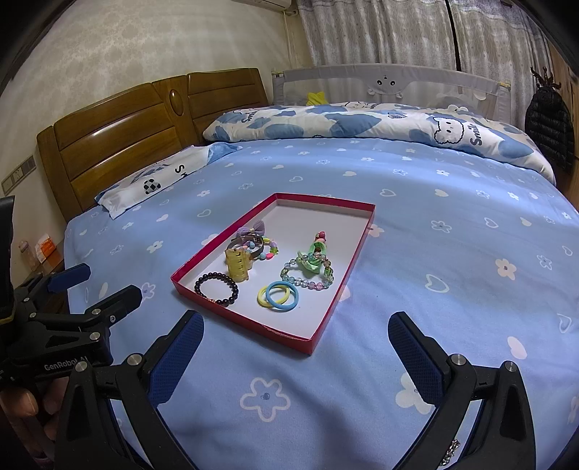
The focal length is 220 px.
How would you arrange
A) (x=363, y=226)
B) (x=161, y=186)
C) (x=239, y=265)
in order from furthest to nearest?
(x=161, y=186), (x=363, y=226), (x=239, y=265)

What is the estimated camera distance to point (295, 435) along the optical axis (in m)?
0.132

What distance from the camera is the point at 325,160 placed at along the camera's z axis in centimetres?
68.0

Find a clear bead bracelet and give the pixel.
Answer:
(308, 275)

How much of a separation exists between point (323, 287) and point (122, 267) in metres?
0.393

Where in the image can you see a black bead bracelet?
(216,286)

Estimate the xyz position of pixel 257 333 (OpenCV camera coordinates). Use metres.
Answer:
(-0.038, 0.088, 0.218)

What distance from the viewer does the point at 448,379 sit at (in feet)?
0.171

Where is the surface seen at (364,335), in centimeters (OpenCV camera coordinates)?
(7.1, 8.8, 20.5)

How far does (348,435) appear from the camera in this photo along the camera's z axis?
0.125 m

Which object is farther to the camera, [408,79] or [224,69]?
[224,69]

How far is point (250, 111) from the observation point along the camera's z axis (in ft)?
4.099

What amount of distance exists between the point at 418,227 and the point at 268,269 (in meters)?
0.262

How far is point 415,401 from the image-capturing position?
0.445 ft

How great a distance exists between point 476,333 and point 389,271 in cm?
14.3

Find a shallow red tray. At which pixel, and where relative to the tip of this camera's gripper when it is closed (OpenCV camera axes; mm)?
(253, 327), offset (-41, 43, 83)

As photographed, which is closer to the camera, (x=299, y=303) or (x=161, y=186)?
(x=299, y=303)

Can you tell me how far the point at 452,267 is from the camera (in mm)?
259

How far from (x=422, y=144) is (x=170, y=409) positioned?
1113mm

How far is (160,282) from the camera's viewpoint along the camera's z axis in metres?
0.304
